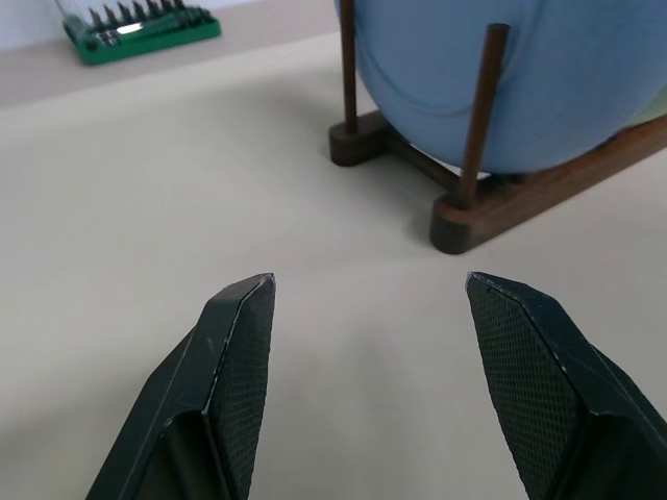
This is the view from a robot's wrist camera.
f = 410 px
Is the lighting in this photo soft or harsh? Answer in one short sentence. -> The lighting is soft, with only faint, diffuse shadows on the surface.
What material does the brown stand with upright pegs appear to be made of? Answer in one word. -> Wood
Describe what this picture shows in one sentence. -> Two dark gripper fingers reach over a pale surface toward a brown rack holding a rounded blue item, with a green holder of small dark bits in the upper left corner.
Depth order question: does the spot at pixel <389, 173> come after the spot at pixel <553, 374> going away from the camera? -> yes
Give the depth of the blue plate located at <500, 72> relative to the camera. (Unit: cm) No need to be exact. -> Somewhere near 16 centimetres.
